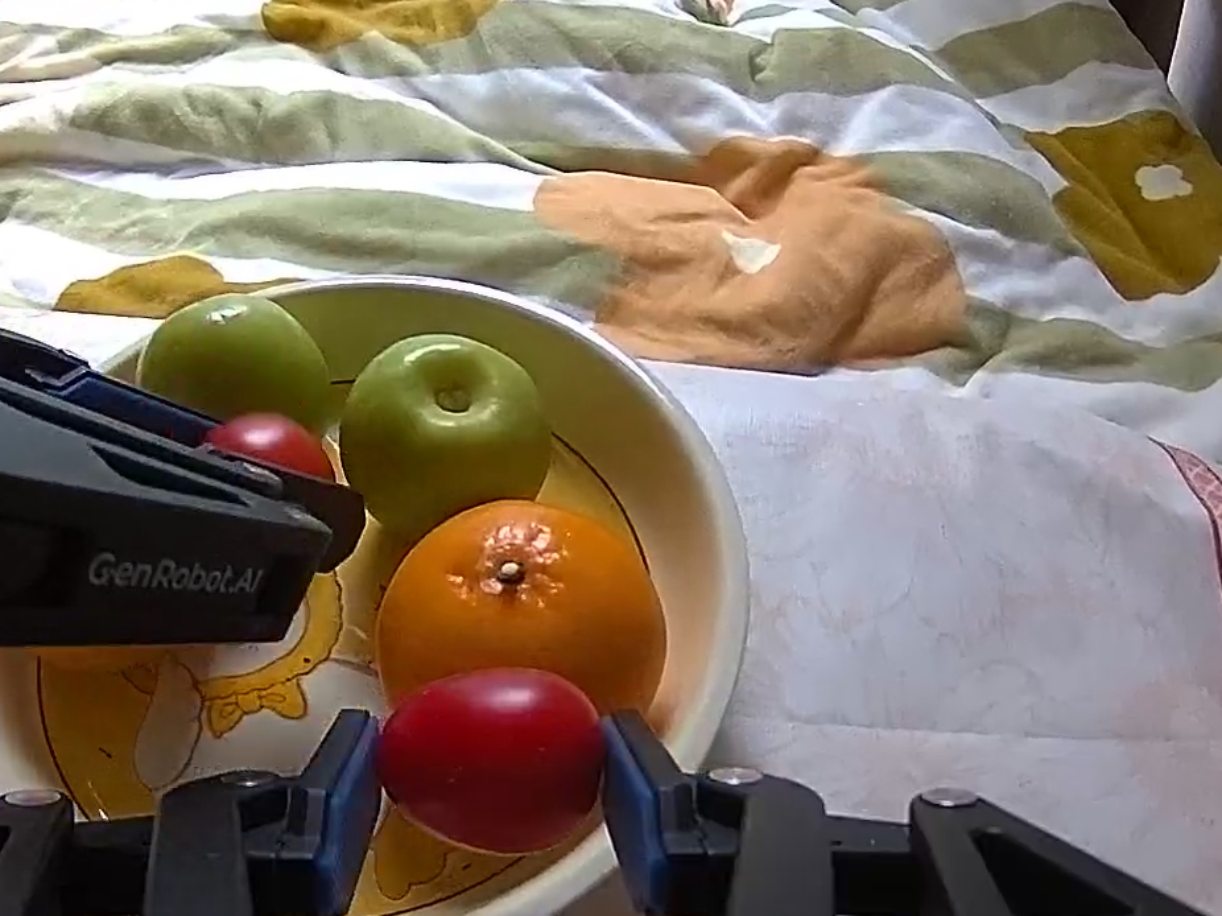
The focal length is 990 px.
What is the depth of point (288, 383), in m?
0.253
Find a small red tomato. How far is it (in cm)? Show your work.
Location: (494, 759)
Edge pixels: (490, 669), (490, 851)
Apparent size = 851 - 669 = 182 px
True size ≈ 2.6 cm
Distance = focal length * true size / apparent size = 990 * 2.6 / 182 = 14.1 cm
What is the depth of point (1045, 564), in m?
0.252
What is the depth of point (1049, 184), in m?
0.641
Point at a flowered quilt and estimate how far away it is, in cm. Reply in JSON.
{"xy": [750, 133], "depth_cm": 67.2}
